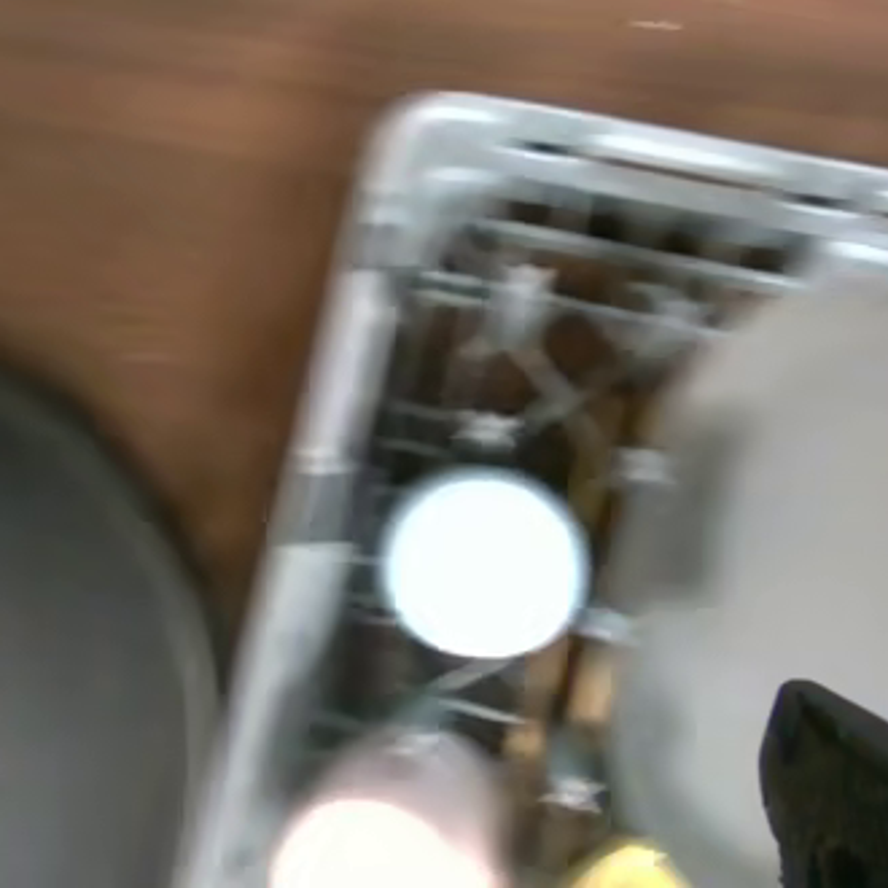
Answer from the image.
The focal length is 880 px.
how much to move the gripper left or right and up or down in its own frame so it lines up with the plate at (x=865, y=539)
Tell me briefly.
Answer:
Move 0.144 meters to the right and 0.064 meters down.
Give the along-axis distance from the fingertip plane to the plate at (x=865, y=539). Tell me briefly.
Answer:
0.133 meters more.
